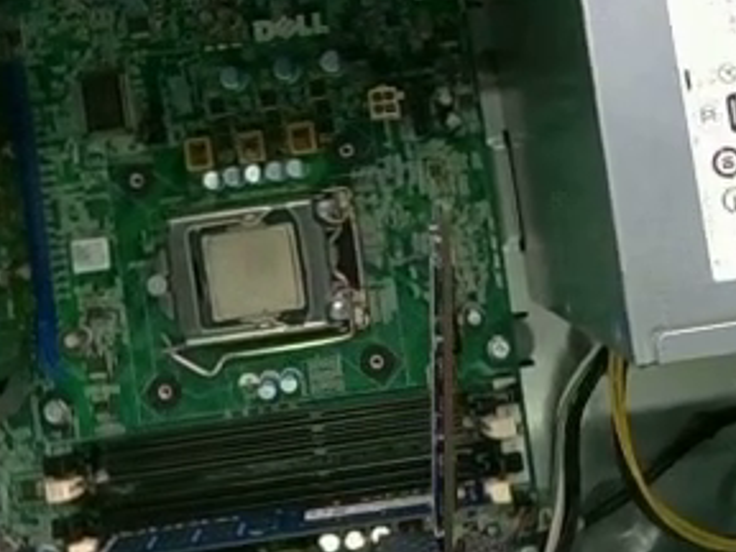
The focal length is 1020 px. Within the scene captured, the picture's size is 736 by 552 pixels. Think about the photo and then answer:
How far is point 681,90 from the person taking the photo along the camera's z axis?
21.5 centimetres

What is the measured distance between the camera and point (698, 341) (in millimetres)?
219

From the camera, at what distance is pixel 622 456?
13.51 inches

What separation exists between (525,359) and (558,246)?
0.281 ft

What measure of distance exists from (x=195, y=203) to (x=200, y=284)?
2.9 cm

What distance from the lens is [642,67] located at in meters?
0.215

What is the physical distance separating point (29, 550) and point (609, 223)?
9.63 inches

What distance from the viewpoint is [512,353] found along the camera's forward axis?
36.1 cm

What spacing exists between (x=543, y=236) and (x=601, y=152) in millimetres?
104

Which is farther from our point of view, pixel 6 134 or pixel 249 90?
pixel 249 90

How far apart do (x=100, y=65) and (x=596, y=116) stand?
202 millimetres

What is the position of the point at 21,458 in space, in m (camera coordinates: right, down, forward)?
(-0.120, 0.063, 0.363)

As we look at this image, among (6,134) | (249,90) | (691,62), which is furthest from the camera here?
(249,90)

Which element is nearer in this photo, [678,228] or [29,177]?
[678,228]

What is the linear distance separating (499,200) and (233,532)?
0.470ft

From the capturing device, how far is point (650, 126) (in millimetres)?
216

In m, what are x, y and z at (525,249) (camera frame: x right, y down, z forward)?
(0.057, -0.010, 0.366)

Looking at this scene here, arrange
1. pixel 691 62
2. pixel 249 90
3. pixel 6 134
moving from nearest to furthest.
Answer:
pixel 691 62, pixel 6 134, pixel 249 90

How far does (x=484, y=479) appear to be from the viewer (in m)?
0.343

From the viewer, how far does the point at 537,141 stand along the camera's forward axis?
0.302 meters

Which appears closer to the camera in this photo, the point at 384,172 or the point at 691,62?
the point at 691,62

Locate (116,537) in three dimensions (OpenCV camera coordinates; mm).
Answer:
(-84, 86, 350)

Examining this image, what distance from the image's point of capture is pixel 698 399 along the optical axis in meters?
0.372
